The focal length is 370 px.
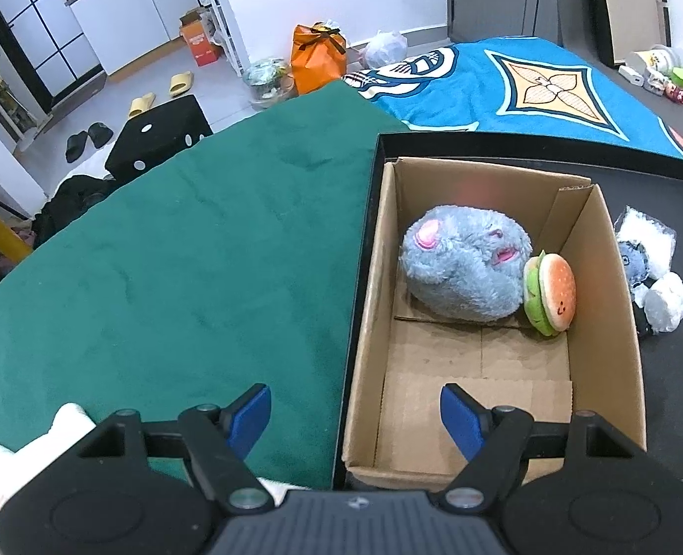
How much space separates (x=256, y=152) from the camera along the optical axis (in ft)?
1.437

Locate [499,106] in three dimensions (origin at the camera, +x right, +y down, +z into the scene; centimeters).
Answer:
(20.3, -22.6, 41.3)

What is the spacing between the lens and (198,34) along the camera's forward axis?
1.493 metres

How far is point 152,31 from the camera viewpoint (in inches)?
69.03

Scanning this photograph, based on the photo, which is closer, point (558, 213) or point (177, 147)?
point (558, 213)

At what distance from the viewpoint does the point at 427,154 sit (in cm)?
38.2

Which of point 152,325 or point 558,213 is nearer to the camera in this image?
point 558,213

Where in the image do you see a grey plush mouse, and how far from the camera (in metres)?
(461,269), 0.214 metres

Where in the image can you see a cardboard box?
(609, 318)

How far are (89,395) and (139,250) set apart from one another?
17.8 centimetres

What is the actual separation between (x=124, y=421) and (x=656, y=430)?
1.113ft

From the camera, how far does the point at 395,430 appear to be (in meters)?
0.233

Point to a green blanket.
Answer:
(163,269)

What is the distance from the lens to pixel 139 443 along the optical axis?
0.235 feet

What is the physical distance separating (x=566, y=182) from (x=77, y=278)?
537 mm

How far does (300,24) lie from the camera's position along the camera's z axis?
114.6 centimetres

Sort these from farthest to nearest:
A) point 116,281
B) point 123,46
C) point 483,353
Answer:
point 123,46, point 116,281, point 483,353

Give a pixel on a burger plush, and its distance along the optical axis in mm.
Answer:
(552, 293), 213 mm

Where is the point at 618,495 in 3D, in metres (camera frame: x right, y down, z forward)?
(0.052, 0.040, 0.045)

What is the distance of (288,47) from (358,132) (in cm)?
107.6

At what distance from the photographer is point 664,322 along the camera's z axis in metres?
0.207
